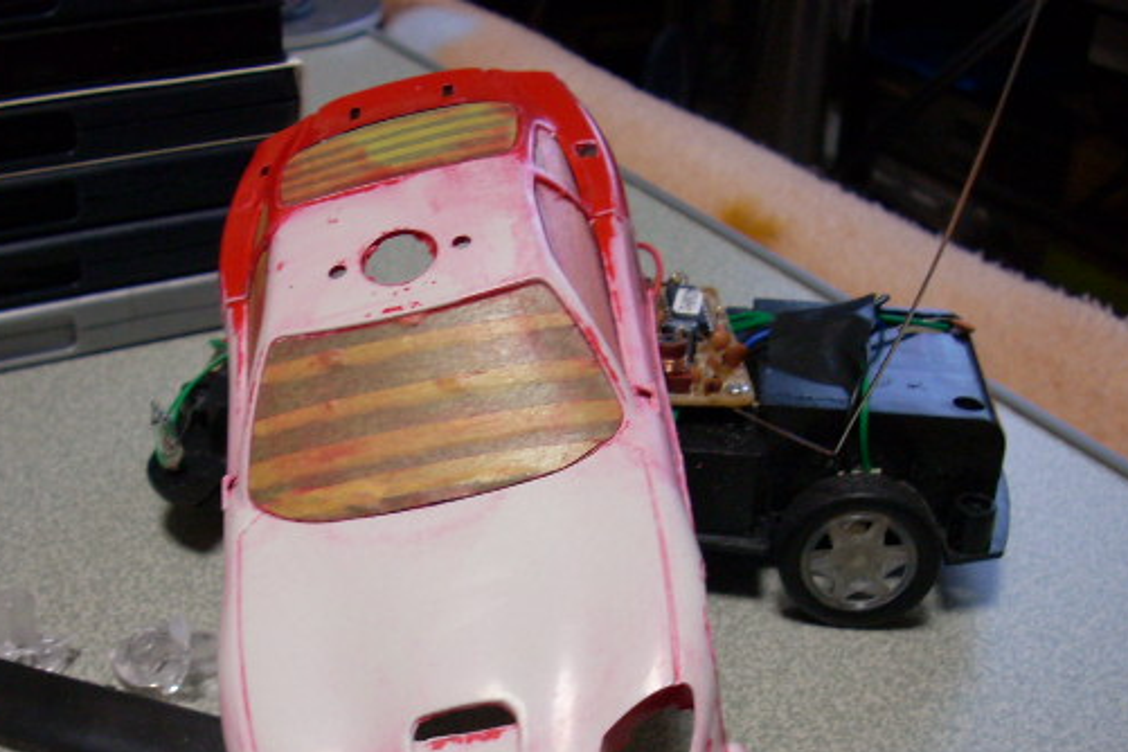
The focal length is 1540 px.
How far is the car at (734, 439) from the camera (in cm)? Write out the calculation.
Opposite edges: (153, 408), (1007, 497)
Actual size ≈ 16.2 cm
Apparent size = sqrt((1007 - 153)^2 + (497 - 408)^2) = 859 px
Depth = focal length * actual size / apparent size = 1540 * 16.2 / 859 = 29.0 cm
